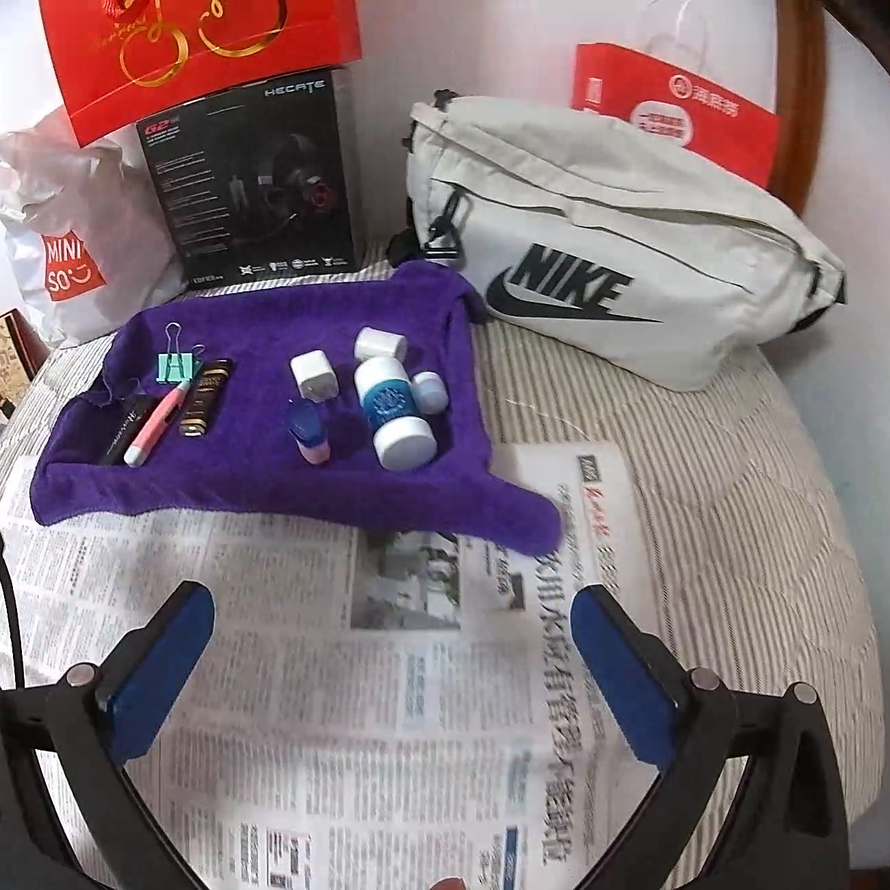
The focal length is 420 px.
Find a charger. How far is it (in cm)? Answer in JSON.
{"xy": [313, 375], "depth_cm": 29.1}
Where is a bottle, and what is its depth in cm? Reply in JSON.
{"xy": [395, 410], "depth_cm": 25.2}
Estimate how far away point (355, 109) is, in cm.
33.8
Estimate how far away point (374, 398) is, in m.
0.26
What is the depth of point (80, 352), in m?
0.41
